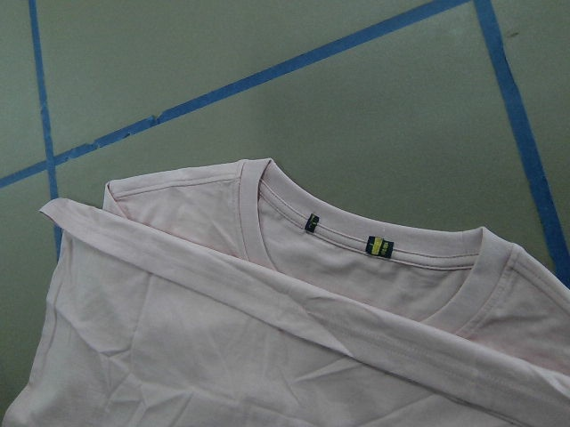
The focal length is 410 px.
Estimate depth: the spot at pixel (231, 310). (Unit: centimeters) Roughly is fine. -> 32 cm.
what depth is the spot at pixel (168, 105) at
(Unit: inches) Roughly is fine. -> 14 in.
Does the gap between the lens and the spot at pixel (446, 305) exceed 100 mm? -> Yes.
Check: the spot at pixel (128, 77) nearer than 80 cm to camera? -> Yes.
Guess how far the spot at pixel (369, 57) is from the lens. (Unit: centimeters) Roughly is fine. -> 29 cm.
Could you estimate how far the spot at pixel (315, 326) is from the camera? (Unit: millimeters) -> 290 mm.
